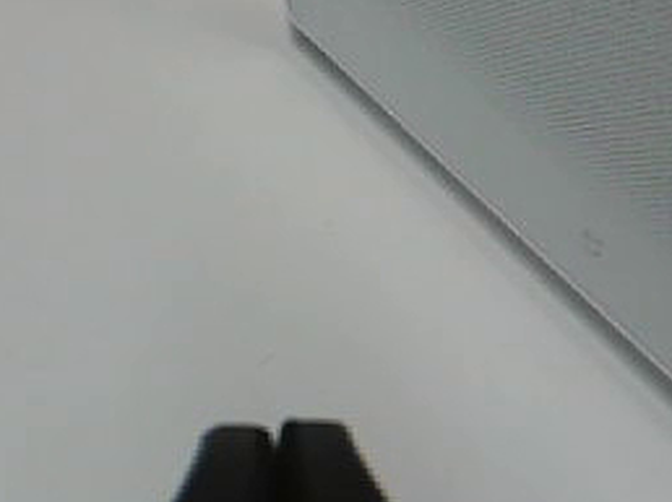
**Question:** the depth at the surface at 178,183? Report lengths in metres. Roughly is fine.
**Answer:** 0.48 metres

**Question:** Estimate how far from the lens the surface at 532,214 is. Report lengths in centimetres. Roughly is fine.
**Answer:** 45 centimetres

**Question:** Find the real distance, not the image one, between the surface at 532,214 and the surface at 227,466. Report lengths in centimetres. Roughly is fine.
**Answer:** 36 centimetres

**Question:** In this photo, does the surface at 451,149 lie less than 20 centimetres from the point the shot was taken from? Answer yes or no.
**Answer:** no

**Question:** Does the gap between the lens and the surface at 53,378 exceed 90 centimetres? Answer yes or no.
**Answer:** no

